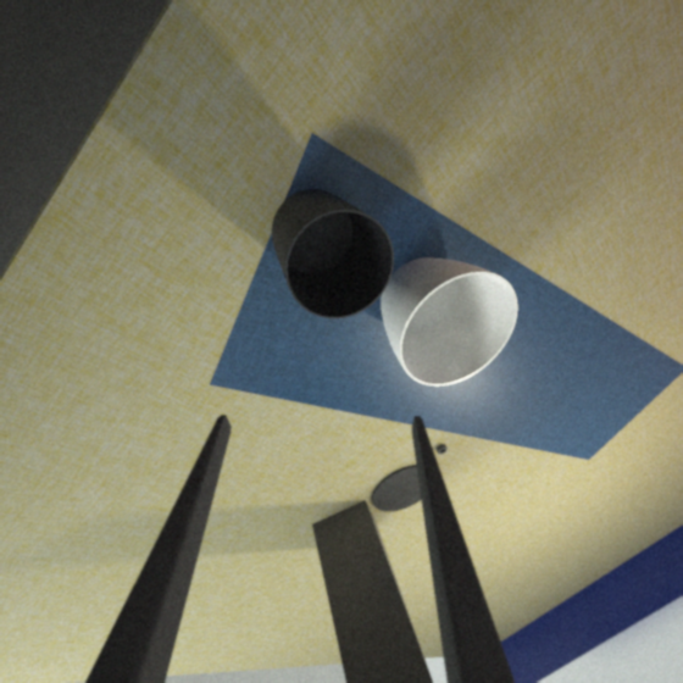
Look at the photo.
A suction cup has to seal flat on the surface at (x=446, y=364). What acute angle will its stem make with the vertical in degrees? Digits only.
83

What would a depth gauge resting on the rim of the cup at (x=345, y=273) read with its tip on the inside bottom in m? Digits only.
0.075

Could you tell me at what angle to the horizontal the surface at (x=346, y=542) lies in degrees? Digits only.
90

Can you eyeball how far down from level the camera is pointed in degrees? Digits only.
54

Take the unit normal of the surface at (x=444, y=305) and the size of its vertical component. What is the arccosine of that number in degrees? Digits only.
1

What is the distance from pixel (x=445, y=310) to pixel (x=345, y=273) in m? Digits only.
0.121

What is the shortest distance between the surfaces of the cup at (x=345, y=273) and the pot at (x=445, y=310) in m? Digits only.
0.034

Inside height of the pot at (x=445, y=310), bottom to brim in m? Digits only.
0.064

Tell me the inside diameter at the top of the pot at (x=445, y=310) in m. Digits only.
0.097

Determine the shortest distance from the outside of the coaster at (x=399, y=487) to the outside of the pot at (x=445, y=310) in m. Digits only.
0.216

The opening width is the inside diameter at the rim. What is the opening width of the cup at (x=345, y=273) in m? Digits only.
0.063

